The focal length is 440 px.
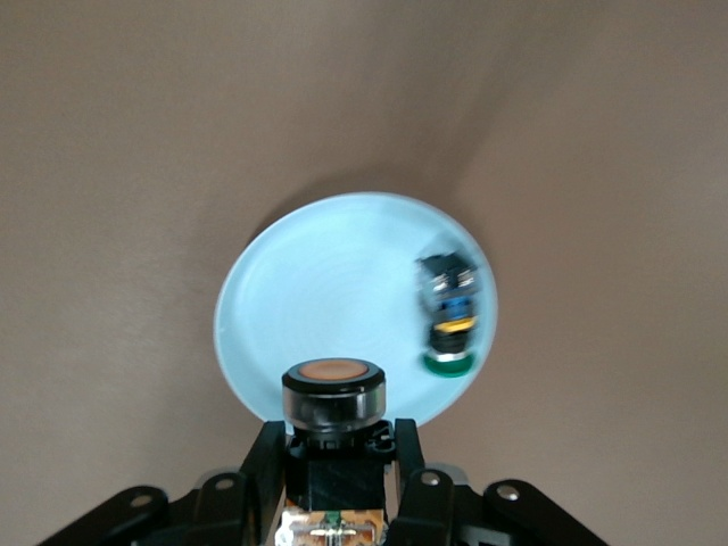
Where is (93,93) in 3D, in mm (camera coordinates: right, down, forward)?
(-144, -97, 230)

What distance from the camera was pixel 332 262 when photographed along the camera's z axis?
0.928 ft

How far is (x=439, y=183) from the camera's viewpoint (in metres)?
0.280

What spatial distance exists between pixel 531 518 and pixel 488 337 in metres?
0.214

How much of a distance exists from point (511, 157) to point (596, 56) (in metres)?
0.077

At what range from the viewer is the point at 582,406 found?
1.225 ft

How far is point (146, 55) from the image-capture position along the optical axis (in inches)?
8.96

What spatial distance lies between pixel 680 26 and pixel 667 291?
7.33 inches

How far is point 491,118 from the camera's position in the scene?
27.1 centimetres

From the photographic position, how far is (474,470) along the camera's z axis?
1.248 feet

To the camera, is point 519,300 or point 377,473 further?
point 519,300

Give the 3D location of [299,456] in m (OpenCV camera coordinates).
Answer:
(-0.022, 0.058, 0.144)

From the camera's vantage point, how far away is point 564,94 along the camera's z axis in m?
0.272

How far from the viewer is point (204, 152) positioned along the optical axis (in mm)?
250

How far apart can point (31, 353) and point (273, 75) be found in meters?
0.229

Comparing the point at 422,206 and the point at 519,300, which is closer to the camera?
the point at 422,206

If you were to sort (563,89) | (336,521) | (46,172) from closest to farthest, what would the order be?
1. (336,521)
2. (46,172)
3. (563,89)

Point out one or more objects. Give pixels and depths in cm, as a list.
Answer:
- light blue plate [331,302]: 29.4 cm
- orange switch [333,391]: 14.0 cm
